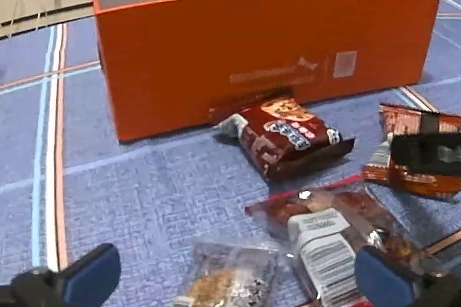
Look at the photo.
Advising a photographer using on-camera flash on two matching objects: which risks being overexposed, the dark red cookie packet at x=285, y=138 or the round cake? -> the round cake
If the true camera distance of the round cake were mistakenly recorded as the distance of the dark red cookie packet at x=285, y=138, would the recorded value for the dark red cookie packet at x=285, y=138 be too high or too low? -> too low
Treating the picture as a map oriented with south at the top, which is further south: the dark red cookie packet at x=285, y=138 or the round cake? -> the dark red cookie packet
Cropping slivers off the image's lower edge, which object is lost sooner, the round cake or the dark red cookie packet at x=285, y=138? -> the round cake
